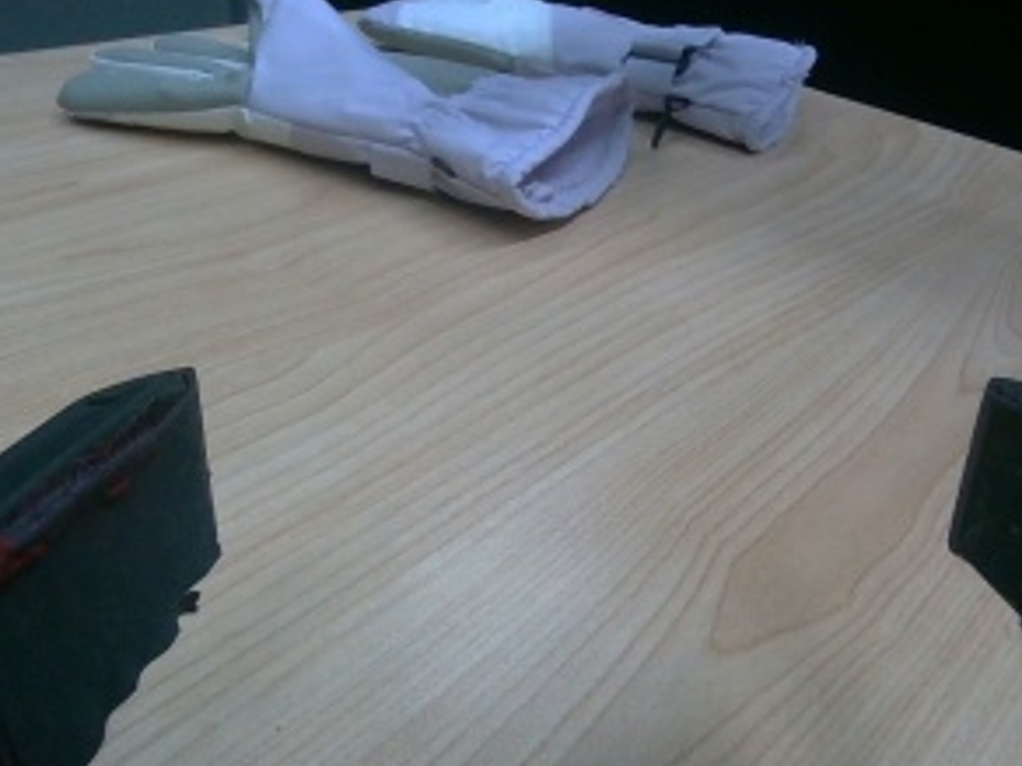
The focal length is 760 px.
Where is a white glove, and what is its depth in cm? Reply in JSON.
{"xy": [715, 78], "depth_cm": 36.3}
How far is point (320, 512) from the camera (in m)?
0.169
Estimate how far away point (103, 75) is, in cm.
33.2
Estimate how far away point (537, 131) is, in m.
0.290
